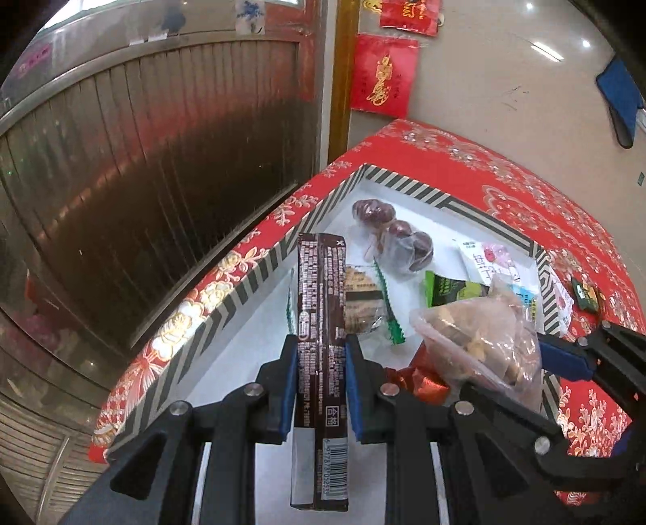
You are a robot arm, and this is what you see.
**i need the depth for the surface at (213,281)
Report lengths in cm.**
Around 18.4 centimetres.

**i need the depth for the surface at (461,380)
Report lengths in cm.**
Around 9.1 centimetres.

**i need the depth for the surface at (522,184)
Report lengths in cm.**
Around 38.3 centimetres.

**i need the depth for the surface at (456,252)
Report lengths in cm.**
Around 21.5 centimetres.

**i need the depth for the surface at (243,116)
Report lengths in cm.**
Around 38.5 centimetres.

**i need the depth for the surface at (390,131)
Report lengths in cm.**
Around 44.9 centimetres.

